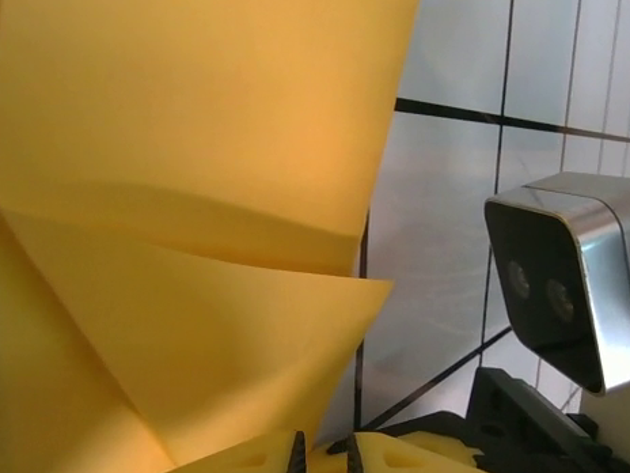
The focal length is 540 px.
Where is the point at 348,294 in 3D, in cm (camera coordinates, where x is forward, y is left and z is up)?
(14.8, -0.9, -1.6)

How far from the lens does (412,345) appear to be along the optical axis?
18.5 centimetres

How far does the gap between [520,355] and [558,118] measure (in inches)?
5.08

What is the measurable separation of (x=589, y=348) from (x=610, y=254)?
23mm

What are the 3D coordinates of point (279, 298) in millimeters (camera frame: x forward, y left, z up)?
(125, 8, -14)

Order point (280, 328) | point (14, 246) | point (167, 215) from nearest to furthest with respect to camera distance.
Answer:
point (14, 246), point (167, 215), point (280, 328)

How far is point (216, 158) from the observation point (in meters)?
0.107

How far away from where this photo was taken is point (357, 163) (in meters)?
0.145

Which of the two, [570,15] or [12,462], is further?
[570,15]

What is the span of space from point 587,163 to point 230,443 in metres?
0.322

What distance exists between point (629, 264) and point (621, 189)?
0.016 metres

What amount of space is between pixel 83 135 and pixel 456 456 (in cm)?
10.7

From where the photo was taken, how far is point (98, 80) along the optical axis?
87 millimetres

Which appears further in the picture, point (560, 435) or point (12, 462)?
point (560, 435)

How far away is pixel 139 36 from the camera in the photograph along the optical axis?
9.1 cm

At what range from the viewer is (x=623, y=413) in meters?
0.132

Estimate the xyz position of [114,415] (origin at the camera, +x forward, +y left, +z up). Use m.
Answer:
(0.096, 0.036, -0.032)

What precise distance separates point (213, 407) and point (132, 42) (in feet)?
0.238

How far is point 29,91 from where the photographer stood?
79 mm

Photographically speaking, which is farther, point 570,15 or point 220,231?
point 570,15

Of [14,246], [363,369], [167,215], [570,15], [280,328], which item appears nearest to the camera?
[14,246]

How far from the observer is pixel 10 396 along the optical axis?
8.1cm

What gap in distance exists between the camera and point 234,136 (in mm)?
110
